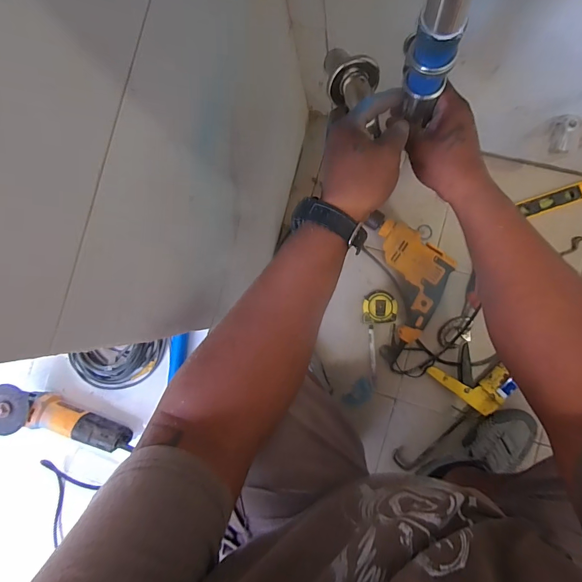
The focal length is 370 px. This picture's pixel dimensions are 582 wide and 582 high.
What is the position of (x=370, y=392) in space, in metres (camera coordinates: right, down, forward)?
(0.170, 0.216, 0.783)

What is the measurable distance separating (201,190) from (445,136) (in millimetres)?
263

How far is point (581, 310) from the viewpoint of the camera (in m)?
0.290

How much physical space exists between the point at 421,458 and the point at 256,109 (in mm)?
728

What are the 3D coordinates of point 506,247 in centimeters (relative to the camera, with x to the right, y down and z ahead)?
(20.2, -4.1, 33.3)

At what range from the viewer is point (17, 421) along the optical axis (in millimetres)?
794

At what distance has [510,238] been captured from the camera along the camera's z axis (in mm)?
331

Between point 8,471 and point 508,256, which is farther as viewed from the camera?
point 8,471

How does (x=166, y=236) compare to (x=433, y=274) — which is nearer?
(x=166, y=236)

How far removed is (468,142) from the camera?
1.130 feet

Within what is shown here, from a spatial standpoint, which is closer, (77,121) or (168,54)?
(77,121)

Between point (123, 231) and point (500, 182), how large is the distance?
74.2cm

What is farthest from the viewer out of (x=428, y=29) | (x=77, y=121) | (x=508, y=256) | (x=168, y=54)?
(x=508, y=256)

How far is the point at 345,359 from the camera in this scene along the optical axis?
807mm

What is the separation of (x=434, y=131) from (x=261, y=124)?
275 mm

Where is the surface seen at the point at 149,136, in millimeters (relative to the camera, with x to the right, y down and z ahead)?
(-114, -126, 303)

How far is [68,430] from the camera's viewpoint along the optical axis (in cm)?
81.0

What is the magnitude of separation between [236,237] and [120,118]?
29.2cm

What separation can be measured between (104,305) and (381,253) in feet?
1.942

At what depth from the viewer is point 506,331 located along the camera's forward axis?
332 mm

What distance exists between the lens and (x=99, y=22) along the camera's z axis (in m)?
0.235

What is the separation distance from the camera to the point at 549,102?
0.561 metres

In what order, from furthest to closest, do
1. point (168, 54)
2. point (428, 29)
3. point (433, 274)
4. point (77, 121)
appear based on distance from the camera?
point (433, 274) → point (168, 54) → point (428, 29) → point (77, 121)
